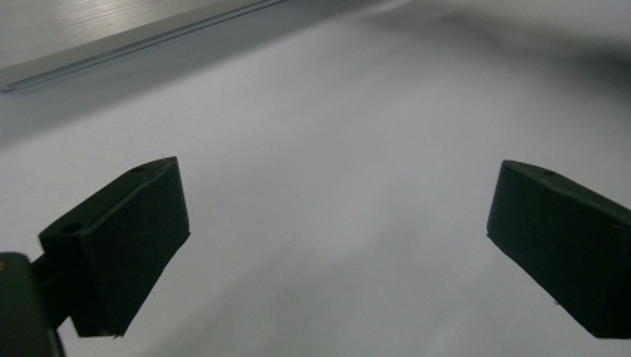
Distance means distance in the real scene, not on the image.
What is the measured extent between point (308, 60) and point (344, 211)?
122 millimetres

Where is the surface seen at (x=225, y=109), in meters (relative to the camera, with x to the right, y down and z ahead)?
(-0.053, -0.041, 0.189)

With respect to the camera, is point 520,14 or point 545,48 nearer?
point 545,48

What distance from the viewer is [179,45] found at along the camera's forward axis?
223 mm

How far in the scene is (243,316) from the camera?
12.2 centimetres

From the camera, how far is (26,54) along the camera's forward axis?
7.21 inches

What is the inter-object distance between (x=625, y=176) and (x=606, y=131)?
0.121 ft

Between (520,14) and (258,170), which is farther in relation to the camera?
(520,14)

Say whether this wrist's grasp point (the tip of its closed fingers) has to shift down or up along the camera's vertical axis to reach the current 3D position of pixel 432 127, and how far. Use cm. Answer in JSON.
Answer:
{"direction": "up", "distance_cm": 3.3}

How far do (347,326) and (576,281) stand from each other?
77 mm

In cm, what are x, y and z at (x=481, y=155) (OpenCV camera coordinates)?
(9.3, -1.3, 18.0)

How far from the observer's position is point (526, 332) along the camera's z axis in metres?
0.125

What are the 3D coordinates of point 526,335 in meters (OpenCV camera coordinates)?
(0.082, 0.061, 0.124)

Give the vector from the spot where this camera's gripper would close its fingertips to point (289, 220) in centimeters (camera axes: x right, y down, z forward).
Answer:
(-2.2, 1.7, 3.6)

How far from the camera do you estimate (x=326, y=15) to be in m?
0.261

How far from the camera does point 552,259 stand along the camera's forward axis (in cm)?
7.4

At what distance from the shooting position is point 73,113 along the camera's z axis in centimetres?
17.9

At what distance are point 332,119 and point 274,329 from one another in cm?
11.7

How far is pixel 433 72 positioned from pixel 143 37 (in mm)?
196

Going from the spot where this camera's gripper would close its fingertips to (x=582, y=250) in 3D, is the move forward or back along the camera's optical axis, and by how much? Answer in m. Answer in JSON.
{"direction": "back", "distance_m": 0.044}

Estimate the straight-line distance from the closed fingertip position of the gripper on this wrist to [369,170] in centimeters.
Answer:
6.0

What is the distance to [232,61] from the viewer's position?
0.216m

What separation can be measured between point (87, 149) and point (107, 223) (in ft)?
0.426

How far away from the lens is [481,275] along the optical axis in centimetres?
13.8

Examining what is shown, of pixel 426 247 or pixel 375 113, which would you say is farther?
pixel 375 113

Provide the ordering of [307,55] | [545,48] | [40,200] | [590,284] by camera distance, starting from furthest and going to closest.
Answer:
[545,48] > [307,55] > [40,200] > [590,284]

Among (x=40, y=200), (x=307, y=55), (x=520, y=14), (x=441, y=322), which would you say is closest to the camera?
(x=441, y=322)
